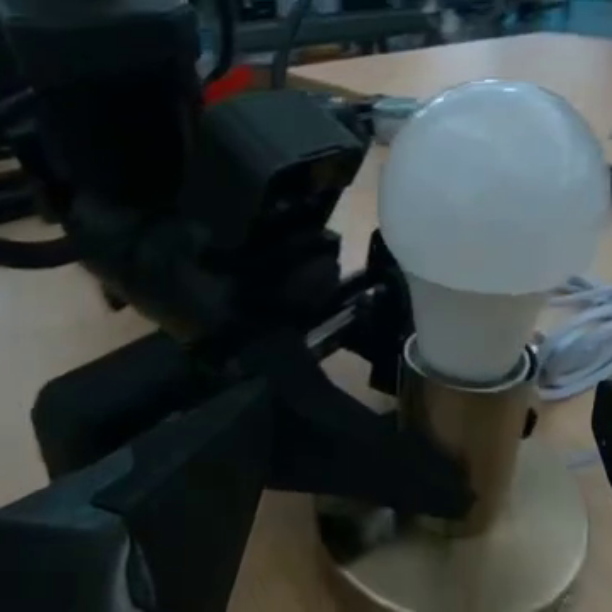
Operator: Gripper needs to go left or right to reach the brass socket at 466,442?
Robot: Right
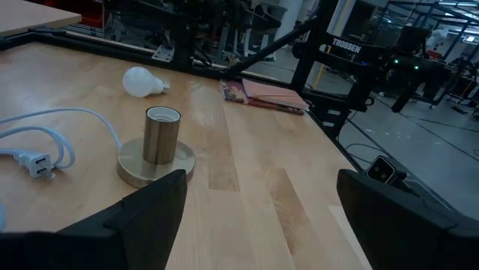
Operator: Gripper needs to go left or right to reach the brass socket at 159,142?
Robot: Left
